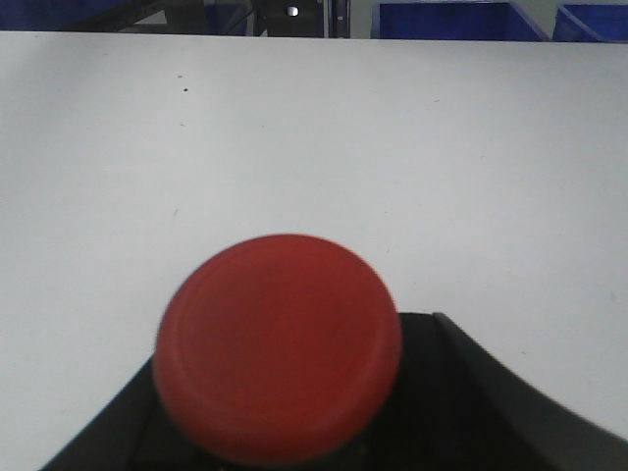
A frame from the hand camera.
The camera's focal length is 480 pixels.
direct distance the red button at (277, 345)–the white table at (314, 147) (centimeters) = 15
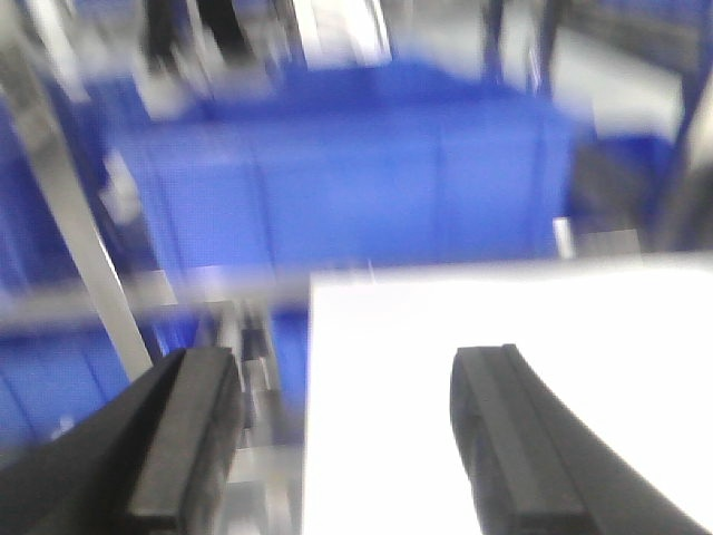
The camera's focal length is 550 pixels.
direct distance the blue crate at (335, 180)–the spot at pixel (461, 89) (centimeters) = 39
